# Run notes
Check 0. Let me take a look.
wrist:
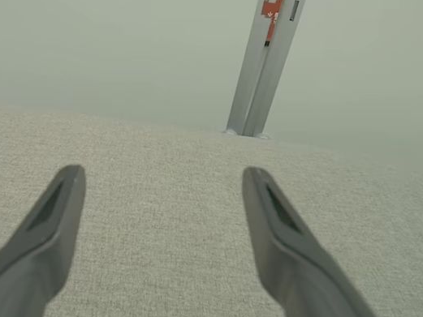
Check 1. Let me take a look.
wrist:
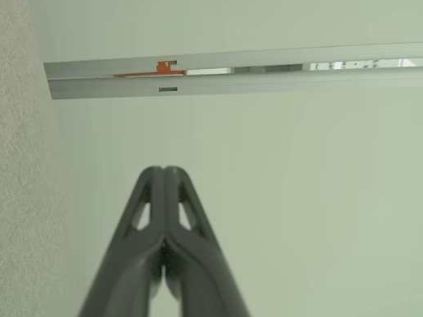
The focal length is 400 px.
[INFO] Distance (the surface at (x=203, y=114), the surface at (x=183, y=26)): 0.178 metres
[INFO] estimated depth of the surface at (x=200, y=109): 0.790 metres
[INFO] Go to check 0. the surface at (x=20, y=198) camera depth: 0.293 metres
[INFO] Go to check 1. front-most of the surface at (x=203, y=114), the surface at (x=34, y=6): The surface at (x=34, y=6)
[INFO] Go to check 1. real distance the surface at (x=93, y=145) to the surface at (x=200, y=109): 0.237 metres
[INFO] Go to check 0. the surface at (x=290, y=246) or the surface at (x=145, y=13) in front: The surface at (x=290, y=246)
